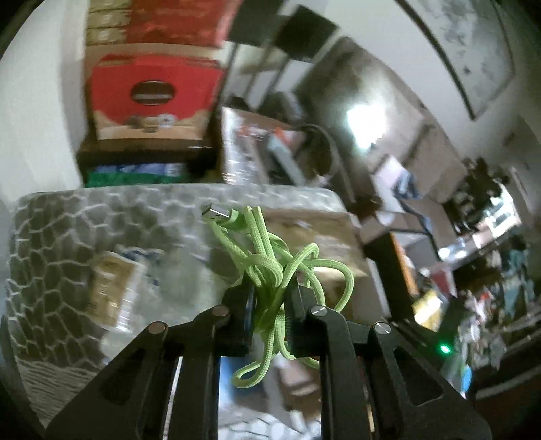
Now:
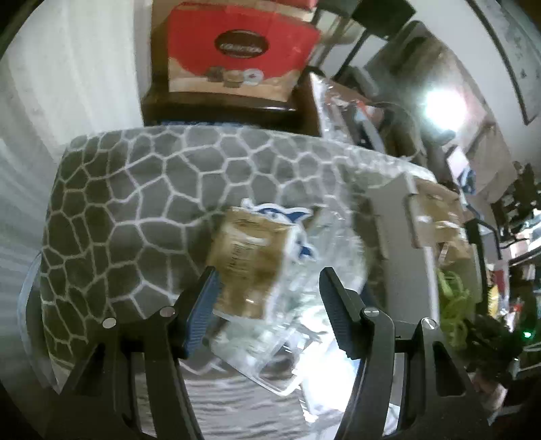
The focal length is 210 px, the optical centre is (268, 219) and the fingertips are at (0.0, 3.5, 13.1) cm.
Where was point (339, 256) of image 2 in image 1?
[183, 286]
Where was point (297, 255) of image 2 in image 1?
[148, 286]
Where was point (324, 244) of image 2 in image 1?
[171, 277]
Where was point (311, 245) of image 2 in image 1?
[160, 278]
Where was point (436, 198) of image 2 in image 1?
[297, 224]
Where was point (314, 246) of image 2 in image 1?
[161, 278]
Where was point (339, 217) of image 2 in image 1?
[192, 253]
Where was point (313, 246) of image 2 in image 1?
[161, 279]
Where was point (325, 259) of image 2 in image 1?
[169, 289]
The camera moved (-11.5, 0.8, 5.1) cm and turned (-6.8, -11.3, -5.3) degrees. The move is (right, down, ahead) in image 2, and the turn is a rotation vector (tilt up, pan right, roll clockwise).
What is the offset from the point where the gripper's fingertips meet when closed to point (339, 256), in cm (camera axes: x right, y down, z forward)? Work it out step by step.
Same point in image 1: (183, 286)
Lens distortion: too large to triangulate
Depth by eye ≈ 18.1 cm
Right of the camera ≈ 6.4 cm
Down from the camera ≈ 3.4 cm
Offset = (right, down, depth) - fingertips = (6.4, 3.4, 18.1) - (0.0, 3.5, 13.1) = (6.4, -0.1, 5.0) cm
Between the fingers? no
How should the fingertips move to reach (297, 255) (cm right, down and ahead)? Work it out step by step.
Same point in image 1: (148, 286)
Lens distortion: too large to triangulate
Depth by eye ≈ 16.5 cm
Right of the camera = (x - centre x) · depth / focal length = (297 - 268) · 16.5 / 210 = 2.3 cm
Down from the camera = (y - centre y) · depth / focal length = (255 - 219) · 16.5 / 210 = 2.8 cm
Offset = (right, down, depth) - fingertips = (2.3, 2.8, 16.5) - (0.0, 3.5, 13.1) = (2.3, -0.7, 3.4) cm
Between the fingers? no
